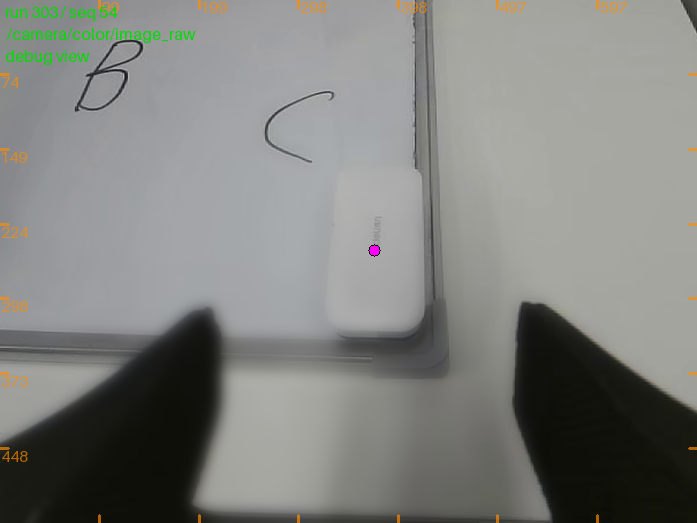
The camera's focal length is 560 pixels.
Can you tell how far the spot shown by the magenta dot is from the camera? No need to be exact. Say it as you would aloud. Thirty-seven centimetres
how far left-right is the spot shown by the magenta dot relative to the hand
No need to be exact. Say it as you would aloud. One centimetre right
